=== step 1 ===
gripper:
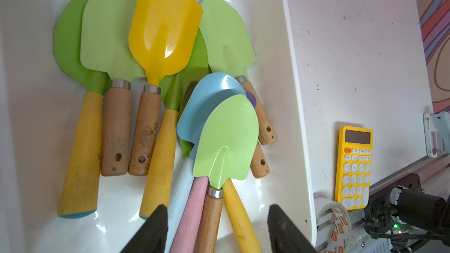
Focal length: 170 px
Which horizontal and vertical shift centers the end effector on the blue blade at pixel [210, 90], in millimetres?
left by 7mm, up by 26mm

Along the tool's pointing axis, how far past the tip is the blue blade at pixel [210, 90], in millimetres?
121mm

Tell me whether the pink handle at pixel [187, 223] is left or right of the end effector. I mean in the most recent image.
left

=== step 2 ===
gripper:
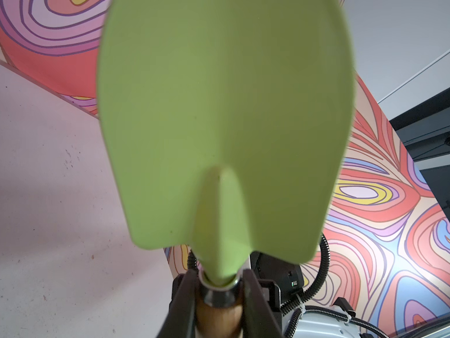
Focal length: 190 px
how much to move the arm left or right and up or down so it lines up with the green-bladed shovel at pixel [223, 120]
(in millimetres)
right by 2mm, up by 76mm

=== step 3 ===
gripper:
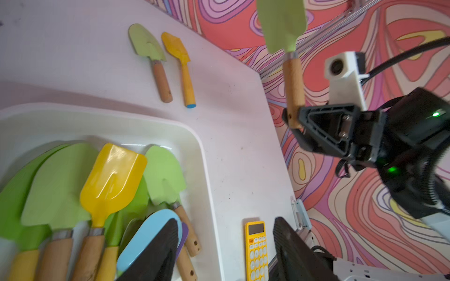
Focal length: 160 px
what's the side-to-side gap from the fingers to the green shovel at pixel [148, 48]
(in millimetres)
left by 169mm

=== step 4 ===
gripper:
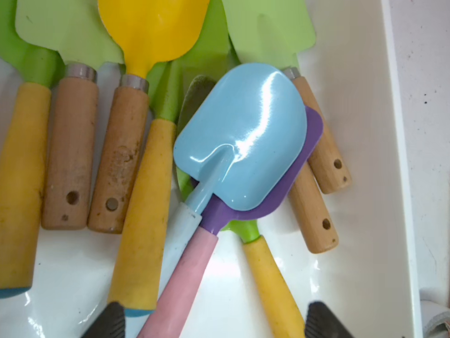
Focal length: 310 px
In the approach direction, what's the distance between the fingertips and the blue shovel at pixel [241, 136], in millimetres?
107mm

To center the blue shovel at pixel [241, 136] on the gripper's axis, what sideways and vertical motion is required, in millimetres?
right by 17mm, up by 11mm

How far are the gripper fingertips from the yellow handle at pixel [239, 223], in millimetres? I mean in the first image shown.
133mm

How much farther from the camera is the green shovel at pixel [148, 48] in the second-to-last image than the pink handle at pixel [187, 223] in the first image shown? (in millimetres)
157mm

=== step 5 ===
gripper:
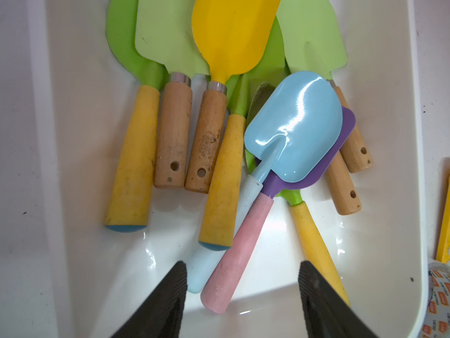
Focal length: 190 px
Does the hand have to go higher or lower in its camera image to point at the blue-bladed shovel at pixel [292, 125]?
up

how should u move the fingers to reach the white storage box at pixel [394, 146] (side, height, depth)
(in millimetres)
right by 132mm, up by 29mm, forward by 89mm

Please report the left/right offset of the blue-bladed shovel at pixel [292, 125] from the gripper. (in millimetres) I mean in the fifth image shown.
right by 43mm

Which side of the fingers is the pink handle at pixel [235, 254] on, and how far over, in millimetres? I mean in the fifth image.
left by 5mm

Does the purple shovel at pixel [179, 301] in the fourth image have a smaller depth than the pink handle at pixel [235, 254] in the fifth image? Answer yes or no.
no

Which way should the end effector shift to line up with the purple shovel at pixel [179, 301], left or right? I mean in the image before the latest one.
left

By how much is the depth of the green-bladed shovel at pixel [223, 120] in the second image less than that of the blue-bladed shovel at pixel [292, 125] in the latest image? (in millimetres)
104mm

